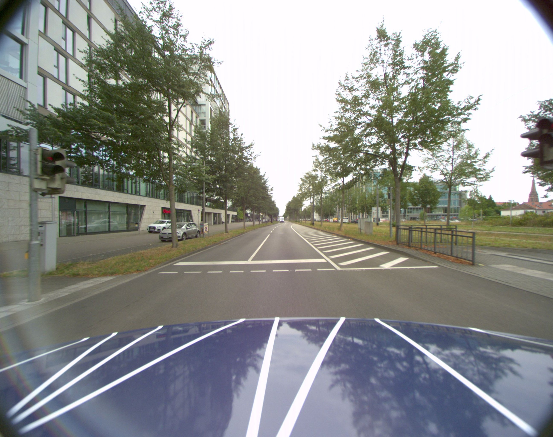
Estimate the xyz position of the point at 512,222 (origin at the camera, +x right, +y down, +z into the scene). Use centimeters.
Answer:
(3955, 27, 3266)

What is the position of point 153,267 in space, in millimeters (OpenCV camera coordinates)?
(-4395, 1661, 6899)

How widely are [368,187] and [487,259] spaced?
36099 mm

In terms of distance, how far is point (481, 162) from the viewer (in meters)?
17.7

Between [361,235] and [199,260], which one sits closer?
[199,260]

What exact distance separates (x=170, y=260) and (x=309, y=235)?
1191 cm

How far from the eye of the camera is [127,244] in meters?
13.9

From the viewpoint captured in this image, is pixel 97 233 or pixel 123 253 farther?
pixel 97 233

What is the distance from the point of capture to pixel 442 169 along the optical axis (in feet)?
65.4

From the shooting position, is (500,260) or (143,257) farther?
(143,257)

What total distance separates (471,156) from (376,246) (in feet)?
56.5

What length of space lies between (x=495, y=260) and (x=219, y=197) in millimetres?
20799

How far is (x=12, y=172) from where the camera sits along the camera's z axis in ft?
48.2

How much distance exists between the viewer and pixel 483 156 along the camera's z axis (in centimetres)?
1849

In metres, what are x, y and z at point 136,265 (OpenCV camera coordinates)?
(-5.28, 1.65, 7.25)

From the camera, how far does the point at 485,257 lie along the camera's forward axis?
6827mm

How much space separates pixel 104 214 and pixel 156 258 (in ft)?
61.8

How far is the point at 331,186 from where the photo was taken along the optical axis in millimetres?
30958

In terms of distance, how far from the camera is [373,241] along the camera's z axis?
11.3 m

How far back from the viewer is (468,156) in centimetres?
1831

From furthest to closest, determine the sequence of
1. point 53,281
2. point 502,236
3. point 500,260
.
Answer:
1. point 502,236
2. point 500,260
3. point 53,281

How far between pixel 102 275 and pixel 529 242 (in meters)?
19.8

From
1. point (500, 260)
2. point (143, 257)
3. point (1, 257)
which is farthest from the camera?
point (1, 257)
